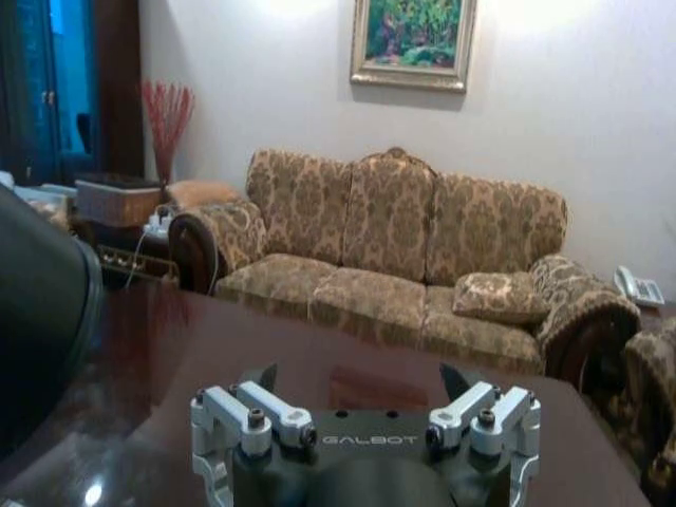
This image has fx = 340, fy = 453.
Question: the depth at the table at (211, 359)?
A. 0.50 m
B. 1.04 m
Answer: B.

Question: the depth at the surface at (551, 69)?
A. 1.14 m
B. 0.61 m
C. 4.05 m
D. 2.15 m
Answer: D.

Question: the depth at the surface at (63, 180)?
A. 2.75 m
B. 1.38 m
Answer: A.

Question: the depth at the surface at (354, 398)?
A. 0.63 m
B. 1.41 m
C. 0.94 m
D. 0.42 m
Answer: C.

